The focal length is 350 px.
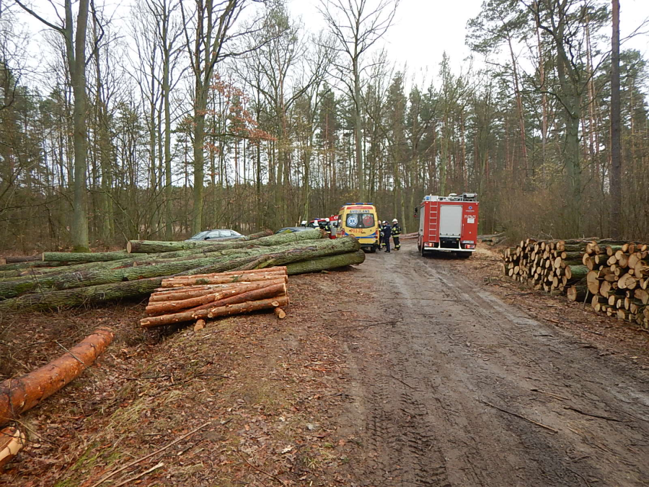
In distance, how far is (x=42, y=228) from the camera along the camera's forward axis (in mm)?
18375

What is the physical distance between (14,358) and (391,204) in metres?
40.3

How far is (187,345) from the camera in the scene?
212 inches

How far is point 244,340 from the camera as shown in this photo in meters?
5.33

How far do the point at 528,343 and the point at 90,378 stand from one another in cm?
655

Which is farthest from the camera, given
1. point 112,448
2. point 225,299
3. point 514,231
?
point 514,231

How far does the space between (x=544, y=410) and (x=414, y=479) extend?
181 centimetres

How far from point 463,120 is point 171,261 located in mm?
32708

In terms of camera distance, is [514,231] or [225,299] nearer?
[225,299]

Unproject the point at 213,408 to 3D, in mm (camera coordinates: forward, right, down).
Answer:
(3596, -1147, 1711)

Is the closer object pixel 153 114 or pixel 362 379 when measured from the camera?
pixel 362 379

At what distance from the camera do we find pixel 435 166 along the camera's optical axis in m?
38.3

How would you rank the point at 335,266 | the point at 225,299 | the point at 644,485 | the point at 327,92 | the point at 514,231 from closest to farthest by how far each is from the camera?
1. the point at 644,485
2. the point at 225,299
3. the point at 335,266
4. the point at 514,231
5. the point at 327,92

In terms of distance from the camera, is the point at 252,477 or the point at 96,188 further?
the point at 96,188

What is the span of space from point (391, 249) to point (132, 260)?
15305mm

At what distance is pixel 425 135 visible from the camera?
35.9 m

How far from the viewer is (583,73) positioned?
13922mm

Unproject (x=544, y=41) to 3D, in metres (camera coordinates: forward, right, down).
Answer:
(16.42, 10.42, -9.55)

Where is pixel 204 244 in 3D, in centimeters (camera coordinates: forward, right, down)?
(1191, -412, 2)

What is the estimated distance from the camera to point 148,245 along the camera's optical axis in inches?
420

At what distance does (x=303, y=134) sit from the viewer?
2655 cm

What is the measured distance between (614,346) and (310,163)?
1187 inches

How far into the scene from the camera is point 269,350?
5.06m
